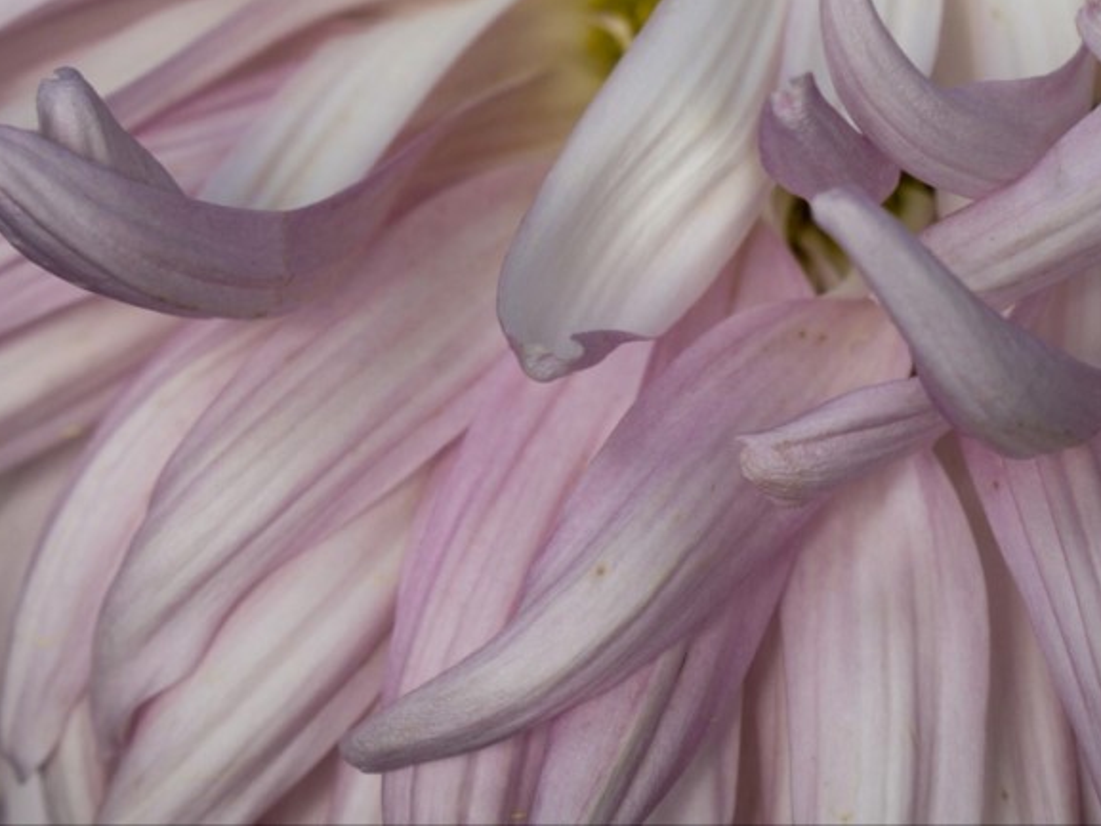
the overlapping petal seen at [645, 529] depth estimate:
0.178 m
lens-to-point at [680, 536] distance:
0.179 m
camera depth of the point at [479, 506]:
0.190 m
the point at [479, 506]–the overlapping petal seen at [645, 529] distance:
0.016 m
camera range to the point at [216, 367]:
0.195 m
